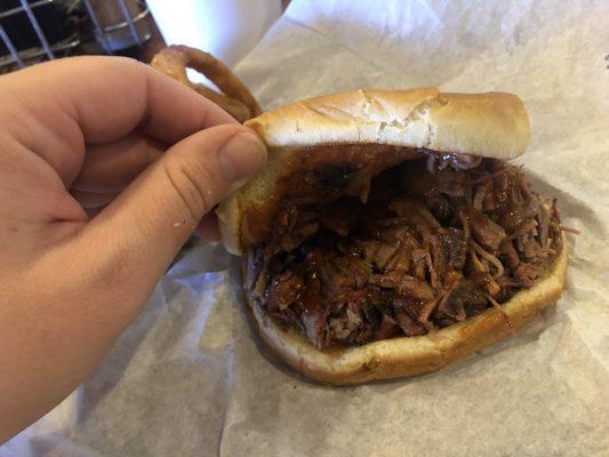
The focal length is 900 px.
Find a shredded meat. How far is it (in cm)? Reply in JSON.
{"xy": [401, 249], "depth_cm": 30.0}
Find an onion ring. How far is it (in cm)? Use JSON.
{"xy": [214, 73], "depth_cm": 36.9}
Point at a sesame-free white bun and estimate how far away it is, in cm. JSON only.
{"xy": [382, 139], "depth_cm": 27.3}
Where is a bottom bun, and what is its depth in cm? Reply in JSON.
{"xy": [417, 345], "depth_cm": 29.3}
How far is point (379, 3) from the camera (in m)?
0.39
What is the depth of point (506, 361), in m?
0.30
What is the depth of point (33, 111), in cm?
25.3
